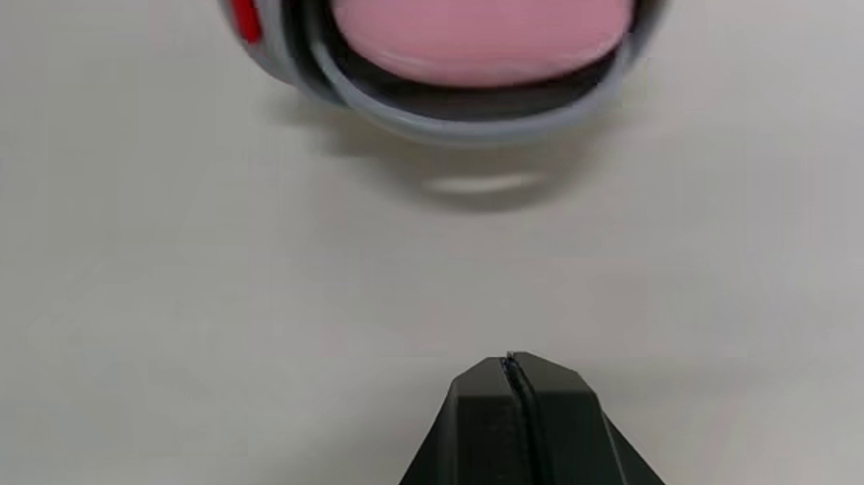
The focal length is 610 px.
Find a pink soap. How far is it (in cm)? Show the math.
Pixel: (439, 21)
Edge pixels: (337, 22), (629, 22)
Apparent span = 629 - 337 = 292 px
Actual span ≈ 4.3 cm
Depth = focal length · actual span / apparent span = 610 · 4.3 / 292 = 9.0 cm
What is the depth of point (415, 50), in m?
0.09
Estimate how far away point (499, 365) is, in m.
0.09
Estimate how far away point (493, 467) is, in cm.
6.5
